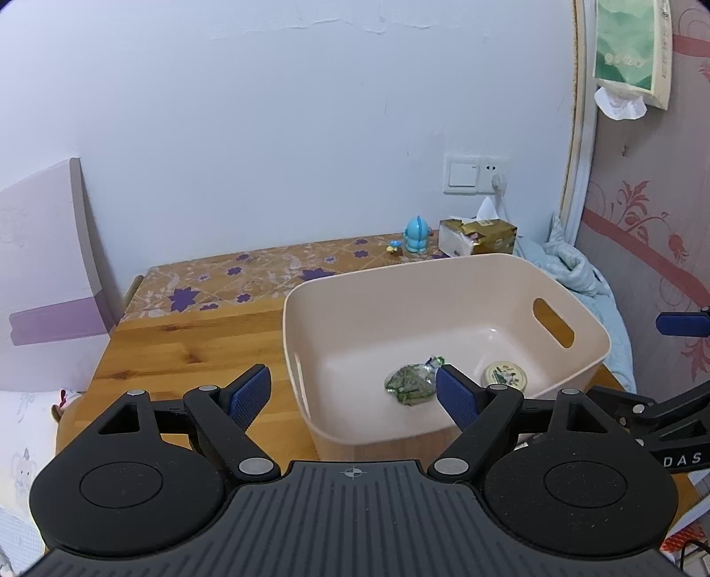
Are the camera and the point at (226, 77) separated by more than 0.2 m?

Yes.

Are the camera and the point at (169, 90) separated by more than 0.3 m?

Yes.

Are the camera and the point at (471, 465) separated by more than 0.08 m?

No.

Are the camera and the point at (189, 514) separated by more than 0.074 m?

No.

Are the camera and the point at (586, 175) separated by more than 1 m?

No.

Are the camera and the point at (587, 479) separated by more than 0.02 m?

Yes.

